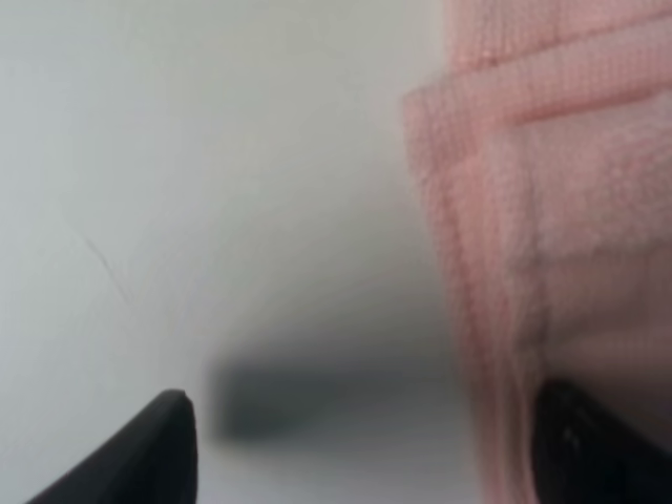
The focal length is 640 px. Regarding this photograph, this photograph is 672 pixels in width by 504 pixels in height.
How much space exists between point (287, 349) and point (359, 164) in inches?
1.47

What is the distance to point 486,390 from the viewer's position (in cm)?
11.6

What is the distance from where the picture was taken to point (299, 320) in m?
0.116

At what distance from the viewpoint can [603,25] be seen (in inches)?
3.78

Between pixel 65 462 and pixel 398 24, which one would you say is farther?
pixel 65 462

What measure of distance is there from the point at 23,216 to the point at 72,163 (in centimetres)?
1.4

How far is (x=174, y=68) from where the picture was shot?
101 millimetres

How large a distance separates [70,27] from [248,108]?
0.030m

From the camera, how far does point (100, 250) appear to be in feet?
0.366

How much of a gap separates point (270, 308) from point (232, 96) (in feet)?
0.124

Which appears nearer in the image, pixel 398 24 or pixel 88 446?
pixel 398 24

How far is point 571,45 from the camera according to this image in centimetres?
9.7

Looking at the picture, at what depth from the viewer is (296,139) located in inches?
4.06

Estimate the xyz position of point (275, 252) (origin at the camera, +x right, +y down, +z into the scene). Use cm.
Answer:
(-1.0, 0.1, 11.1)

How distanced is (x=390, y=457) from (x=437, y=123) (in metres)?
0.064

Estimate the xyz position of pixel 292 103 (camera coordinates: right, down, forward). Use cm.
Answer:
(-0.7, -2.3, 10.2)

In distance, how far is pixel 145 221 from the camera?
10.9 centimetres

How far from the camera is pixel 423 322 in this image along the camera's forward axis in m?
0.114

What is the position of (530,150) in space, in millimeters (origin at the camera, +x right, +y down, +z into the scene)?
(31, -15, 101)
